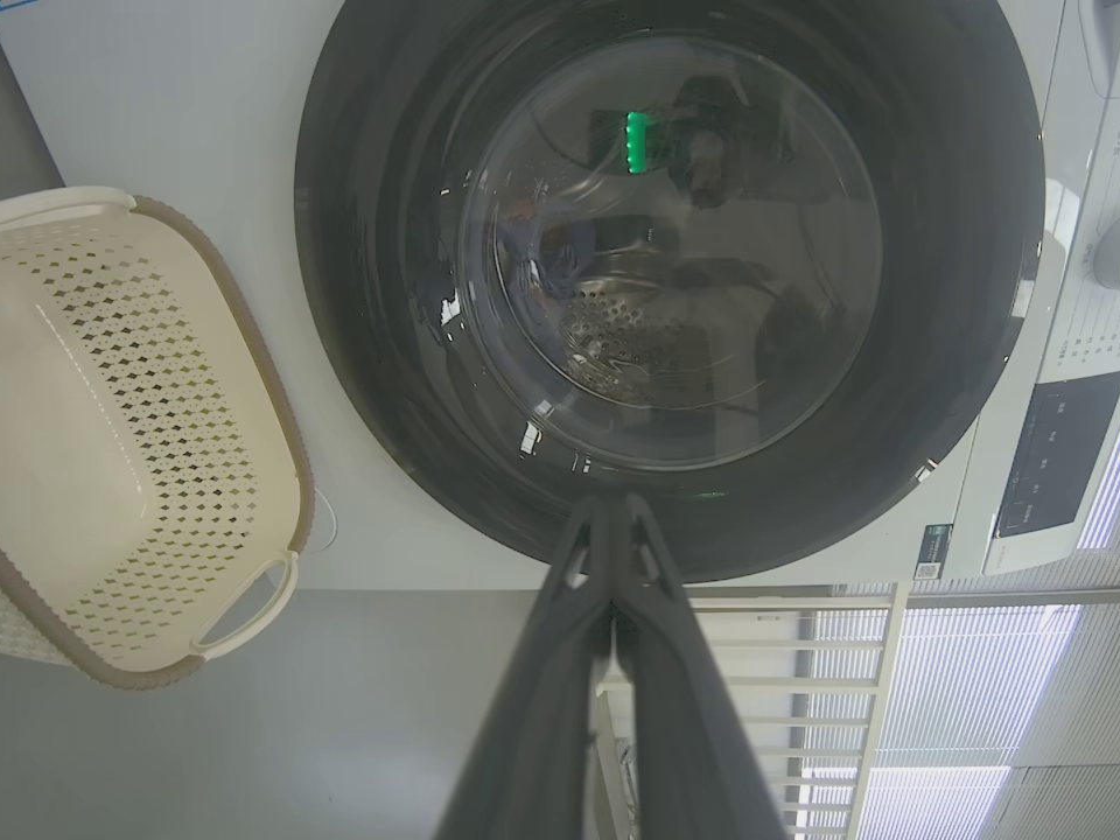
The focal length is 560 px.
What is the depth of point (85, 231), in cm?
33.4
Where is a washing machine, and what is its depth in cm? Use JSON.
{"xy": [702, 254], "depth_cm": 40.6}
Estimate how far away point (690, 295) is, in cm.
41.7
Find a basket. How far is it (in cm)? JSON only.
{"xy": [96, 474], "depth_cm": 42.4}
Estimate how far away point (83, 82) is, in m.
0.36
